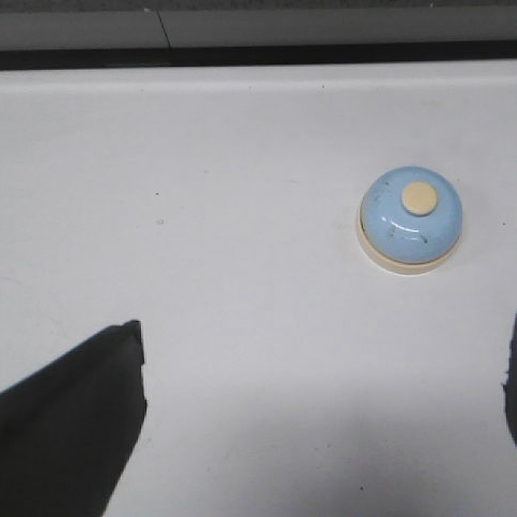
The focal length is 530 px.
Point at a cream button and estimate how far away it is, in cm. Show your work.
Position in the image: (419, 196)
Edges: (402, 198), (437, 198)
Span in pixels = 437 - 402 = 35 px
Real span ≈ 1.9 cm
Distance from the camera = focal length * real span / span in pixels = 530 * 1.9 / 35 = 28.8 cm
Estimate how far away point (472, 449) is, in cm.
28.0
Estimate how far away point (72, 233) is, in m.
0.32
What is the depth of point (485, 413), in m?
0.29
